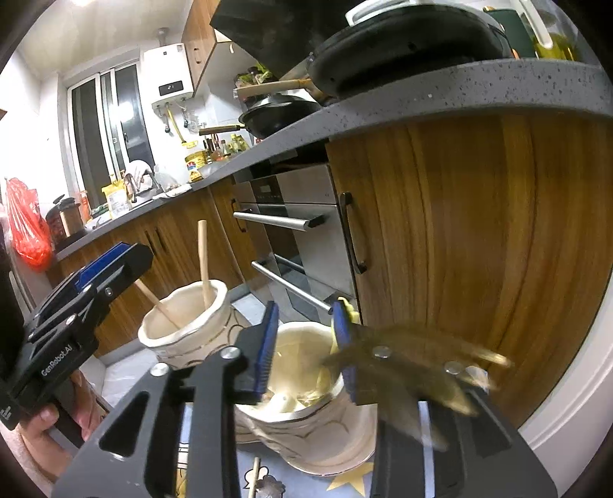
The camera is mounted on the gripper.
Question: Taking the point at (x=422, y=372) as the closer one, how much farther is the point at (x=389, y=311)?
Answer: The point at (x=389, y=311) is 34.7cm farther back.

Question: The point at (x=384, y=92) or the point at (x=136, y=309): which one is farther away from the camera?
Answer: The point at (x=136, y=309), by depth.

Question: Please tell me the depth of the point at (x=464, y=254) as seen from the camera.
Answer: About 24.3cm from the camera.

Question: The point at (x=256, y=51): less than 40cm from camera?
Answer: No

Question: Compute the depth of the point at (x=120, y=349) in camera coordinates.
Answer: The camera is 105.5cm from the point at (x=120, y=349).

